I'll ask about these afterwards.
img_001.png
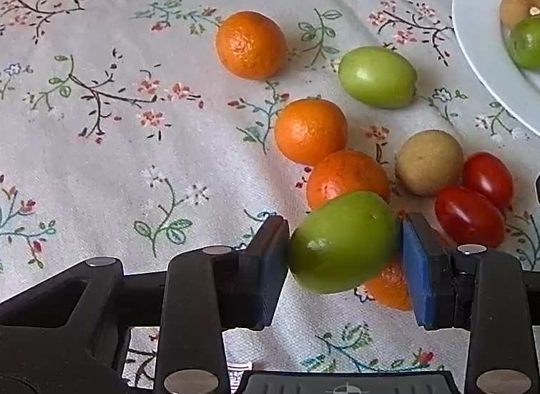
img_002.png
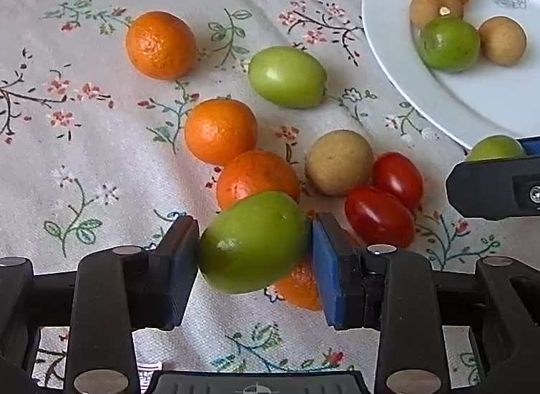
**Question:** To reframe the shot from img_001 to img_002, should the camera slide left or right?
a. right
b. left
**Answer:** a.

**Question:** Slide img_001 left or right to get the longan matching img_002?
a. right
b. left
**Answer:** b.

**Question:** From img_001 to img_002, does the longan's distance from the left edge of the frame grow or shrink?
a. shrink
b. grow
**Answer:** a.

